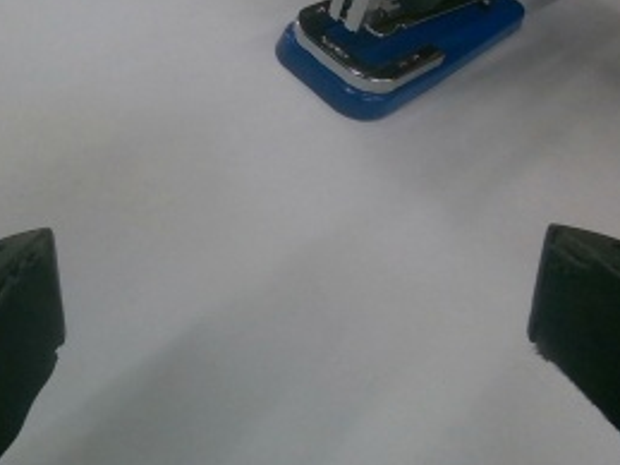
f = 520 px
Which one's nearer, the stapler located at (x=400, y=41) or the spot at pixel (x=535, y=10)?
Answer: The stapler located at (x=400, y=41) sits closer.
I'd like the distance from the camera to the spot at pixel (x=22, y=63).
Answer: It's about 18.3 centimetres away.
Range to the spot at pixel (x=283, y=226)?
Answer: Approximately 17.1 centimetres.
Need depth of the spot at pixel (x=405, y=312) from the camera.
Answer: It's 16.4 centimetres away.
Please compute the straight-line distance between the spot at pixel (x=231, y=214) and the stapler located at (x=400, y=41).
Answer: The distance is about 10.8 centimetres.
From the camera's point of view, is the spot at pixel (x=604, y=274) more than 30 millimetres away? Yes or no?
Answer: yes
